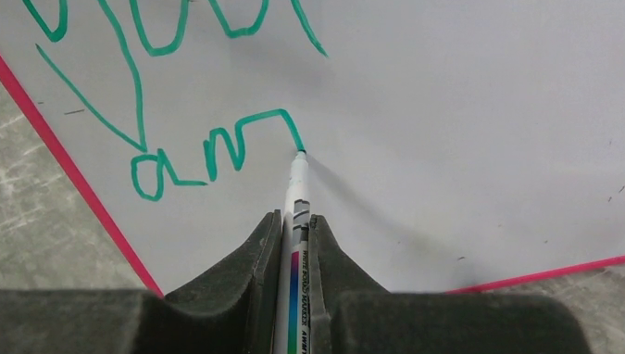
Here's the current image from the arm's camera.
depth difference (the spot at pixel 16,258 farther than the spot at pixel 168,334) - 30.1 centimeters.
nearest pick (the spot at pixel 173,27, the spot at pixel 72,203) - The spot at pixel 173,27.
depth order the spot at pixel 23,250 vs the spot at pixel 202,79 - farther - The spot at pixel 23,250.
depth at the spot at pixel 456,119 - 18.4 centimeters.
